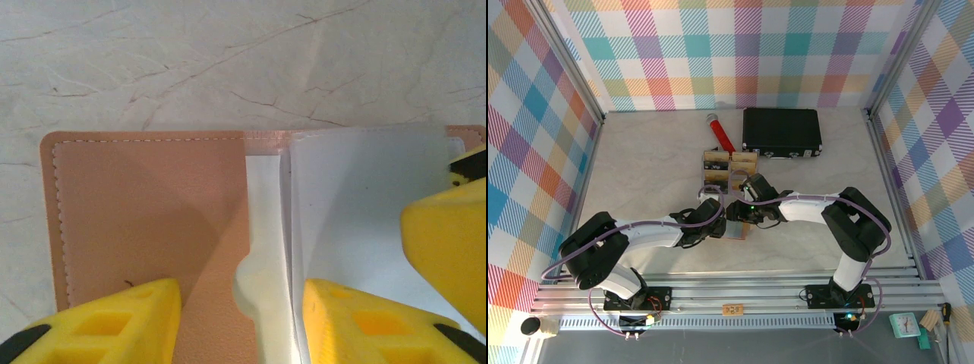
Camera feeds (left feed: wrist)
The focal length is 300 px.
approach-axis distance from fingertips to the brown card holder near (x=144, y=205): 1.2 centimeters
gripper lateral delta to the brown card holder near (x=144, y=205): Left: 3.0 centimeters
